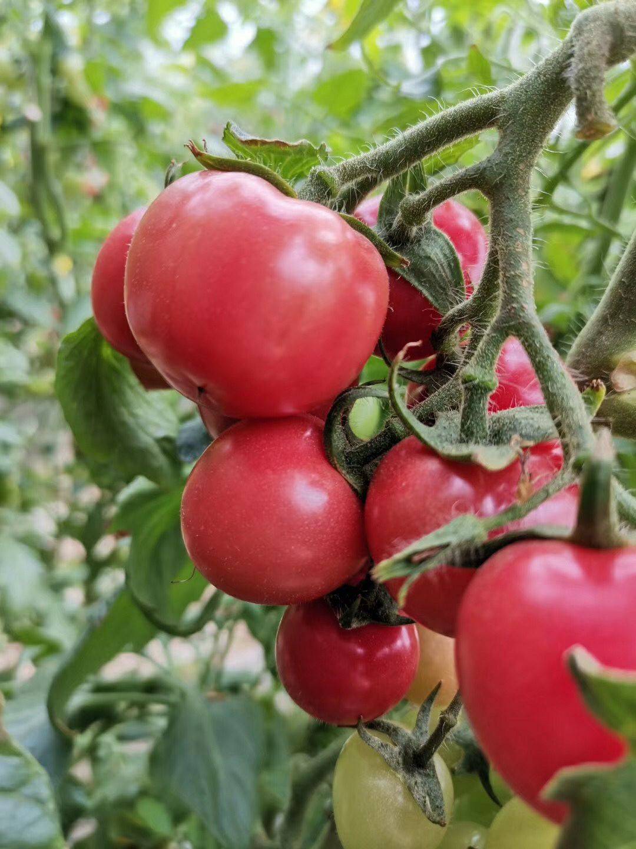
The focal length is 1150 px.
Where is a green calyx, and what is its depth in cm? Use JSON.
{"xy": [417, 752], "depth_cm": 30.1}
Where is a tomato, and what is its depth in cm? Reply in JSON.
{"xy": [252, 295], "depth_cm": 24.9}
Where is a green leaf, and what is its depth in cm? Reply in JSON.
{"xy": [115, 410], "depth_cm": 36.8}
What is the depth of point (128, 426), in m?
0.371
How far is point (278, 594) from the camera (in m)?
0.266
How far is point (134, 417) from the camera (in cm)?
37.3
